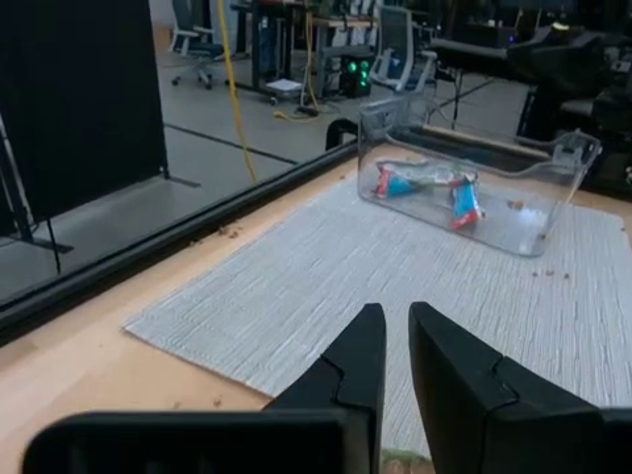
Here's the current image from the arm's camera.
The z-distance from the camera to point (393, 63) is 428.9 centimeters.
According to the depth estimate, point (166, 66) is 541.0 centimeters from the camera.
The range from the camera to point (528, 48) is 49.8 centimeters.
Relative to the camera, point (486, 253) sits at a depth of 43.9 centimeters.
